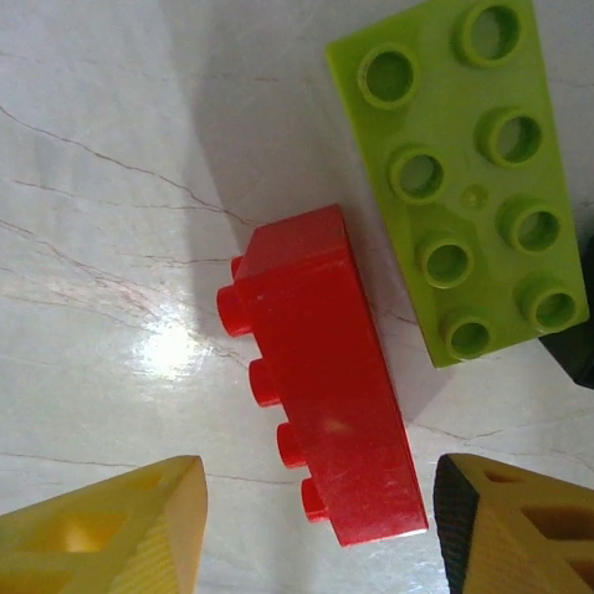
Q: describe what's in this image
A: A red toy brick lies on its side next to an upright green one on a pale surface, with yellowish gripper fingers at the bottom corners and part of a black object at the right edge.
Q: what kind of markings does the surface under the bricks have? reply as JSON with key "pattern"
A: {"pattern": "marble-like, thin reddish-brown veins"}
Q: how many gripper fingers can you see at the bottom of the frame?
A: There are two gripper fingers in view.
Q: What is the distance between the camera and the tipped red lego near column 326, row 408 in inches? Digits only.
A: 3.5
